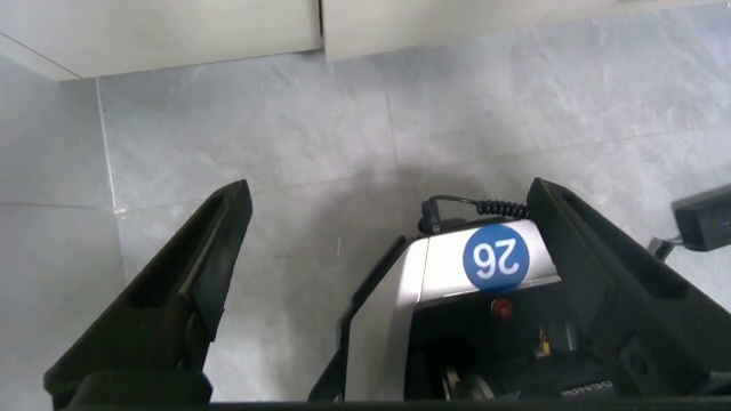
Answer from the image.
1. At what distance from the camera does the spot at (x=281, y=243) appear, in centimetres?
Approx. 73.8 cm
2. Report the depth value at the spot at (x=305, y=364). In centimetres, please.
Approx. 74.0 cm
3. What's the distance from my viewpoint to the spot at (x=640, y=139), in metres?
Approx. 0.815 m
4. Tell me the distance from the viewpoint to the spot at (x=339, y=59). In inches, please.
Approx. 29.6 in
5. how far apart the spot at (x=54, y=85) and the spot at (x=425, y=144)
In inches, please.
Approx. 25.6 in
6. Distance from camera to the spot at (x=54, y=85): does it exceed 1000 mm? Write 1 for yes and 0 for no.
0
